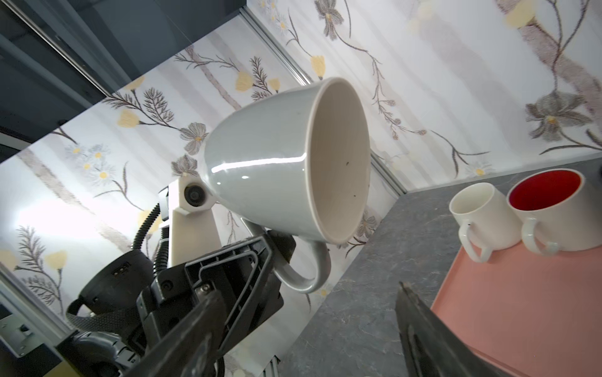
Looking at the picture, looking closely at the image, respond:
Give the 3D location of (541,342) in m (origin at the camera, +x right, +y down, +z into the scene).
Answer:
(0.282, 0.184, 0.257)

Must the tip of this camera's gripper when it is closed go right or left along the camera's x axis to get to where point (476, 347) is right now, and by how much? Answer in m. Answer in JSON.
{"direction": "right", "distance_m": 0.240}

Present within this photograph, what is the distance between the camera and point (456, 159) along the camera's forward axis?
0.635 metres

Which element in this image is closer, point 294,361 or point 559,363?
point 559,363

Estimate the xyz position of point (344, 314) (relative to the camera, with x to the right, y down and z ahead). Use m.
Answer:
(0.097, 0.341, 0.583)

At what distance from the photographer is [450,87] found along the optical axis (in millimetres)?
526

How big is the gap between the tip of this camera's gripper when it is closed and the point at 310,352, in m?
0.609

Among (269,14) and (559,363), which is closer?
(559,363)

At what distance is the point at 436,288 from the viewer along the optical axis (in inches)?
16.81

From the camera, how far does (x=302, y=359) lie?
0.572 metres

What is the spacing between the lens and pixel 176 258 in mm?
180

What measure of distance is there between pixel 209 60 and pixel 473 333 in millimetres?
992

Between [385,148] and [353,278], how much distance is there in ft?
1.504

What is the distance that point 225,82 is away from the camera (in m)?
0.785

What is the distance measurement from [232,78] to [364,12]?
0.496 metres

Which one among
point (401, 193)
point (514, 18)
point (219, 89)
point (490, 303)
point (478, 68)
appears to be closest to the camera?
point (490, 303)

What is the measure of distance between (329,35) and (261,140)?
70.9 centimetres

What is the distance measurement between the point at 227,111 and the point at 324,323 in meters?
0.728

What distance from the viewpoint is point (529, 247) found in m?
0.301

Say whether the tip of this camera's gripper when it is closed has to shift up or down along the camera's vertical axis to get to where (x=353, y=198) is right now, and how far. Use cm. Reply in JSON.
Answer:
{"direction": "up", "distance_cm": 4.0}

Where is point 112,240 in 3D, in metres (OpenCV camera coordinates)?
(-0.585, 0.165, 0.628)

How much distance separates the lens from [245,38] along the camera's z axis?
2.720 feet

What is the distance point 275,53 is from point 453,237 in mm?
842

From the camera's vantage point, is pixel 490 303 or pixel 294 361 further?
pixel 294 361

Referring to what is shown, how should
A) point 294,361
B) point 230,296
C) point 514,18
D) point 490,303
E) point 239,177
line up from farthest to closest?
point 294,361
point 514,18
point 490,303
point 230,296
point 239,177

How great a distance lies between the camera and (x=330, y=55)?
71.5cm

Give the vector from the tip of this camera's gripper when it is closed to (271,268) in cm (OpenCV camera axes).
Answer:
(-2.4, 0.3, 4.4)
